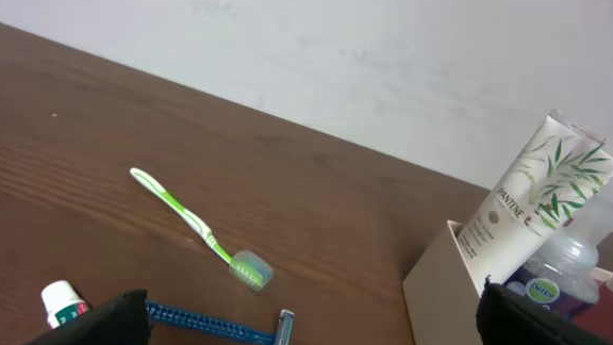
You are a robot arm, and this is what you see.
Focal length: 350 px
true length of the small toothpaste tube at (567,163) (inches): 4.9
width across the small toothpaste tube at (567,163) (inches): 2.1
